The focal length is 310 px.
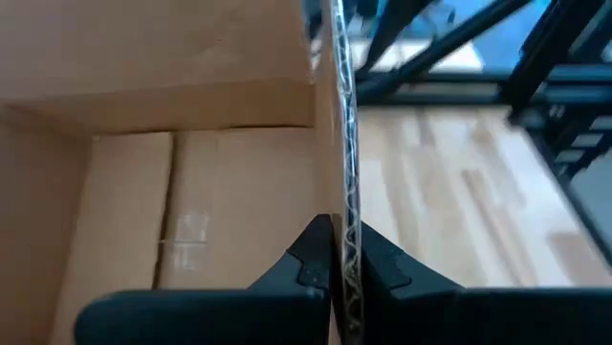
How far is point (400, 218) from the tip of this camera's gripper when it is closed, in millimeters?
280

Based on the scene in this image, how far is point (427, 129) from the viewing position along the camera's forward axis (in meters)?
0.458

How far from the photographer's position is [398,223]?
1.198 ft

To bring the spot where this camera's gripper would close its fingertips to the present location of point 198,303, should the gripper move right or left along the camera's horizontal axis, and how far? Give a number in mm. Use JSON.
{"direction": "left", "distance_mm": 22}

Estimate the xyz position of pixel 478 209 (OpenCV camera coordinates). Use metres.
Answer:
(0.210, 0.042, 0.381)

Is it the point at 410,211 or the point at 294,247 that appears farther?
the point at 410,211

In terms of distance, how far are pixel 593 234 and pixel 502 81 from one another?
253 millimetres

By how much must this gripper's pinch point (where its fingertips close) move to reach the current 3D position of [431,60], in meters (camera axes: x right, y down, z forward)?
(0.156, -0.173, 0.307)

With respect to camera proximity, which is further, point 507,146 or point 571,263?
point 507,146

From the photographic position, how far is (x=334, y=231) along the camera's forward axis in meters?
0.088

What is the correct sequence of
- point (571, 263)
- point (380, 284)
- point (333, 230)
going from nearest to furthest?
point (380, 284) → point (333, 230) → point (571, 263)

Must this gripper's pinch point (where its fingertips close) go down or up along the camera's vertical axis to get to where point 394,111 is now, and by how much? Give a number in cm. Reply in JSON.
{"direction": "up", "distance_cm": 11.7}

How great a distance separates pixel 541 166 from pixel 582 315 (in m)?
0.488

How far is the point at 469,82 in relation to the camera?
50.0 cm

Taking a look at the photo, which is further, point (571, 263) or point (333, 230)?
point (571, 263)

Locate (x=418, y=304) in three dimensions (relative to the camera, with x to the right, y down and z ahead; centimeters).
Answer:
(1.7, 2.0, 4.7)

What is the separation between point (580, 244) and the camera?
357mm

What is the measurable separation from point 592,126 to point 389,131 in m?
0.364

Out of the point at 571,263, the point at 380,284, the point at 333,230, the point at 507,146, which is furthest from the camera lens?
the point at 507,146

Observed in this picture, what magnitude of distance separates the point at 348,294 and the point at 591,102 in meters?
0.616

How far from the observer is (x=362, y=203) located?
38.0 centimetres

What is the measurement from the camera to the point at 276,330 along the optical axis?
3.6 cm

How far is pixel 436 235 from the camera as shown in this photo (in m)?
0.358

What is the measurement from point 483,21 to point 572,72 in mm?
257

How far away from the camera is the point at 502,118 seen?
479 millimetres

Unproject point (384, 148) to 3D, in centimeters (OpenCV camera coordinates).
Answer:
(10.7, -3.8, 43.4)

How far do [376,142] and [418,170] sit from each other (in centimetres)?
7.0
